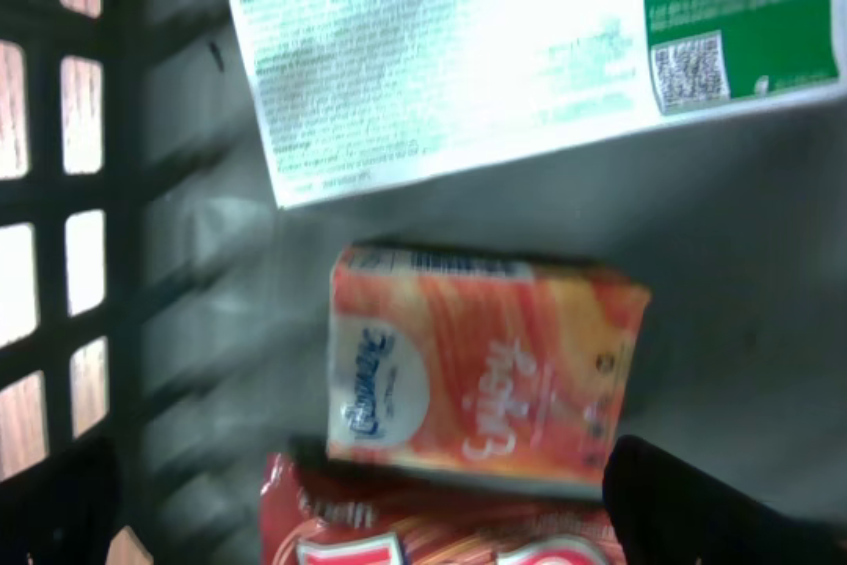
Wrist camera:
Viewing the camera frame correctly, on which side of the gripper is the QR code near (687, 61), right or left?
Right.
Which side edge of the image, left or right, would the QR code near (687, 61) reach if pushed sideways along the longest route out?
Left.
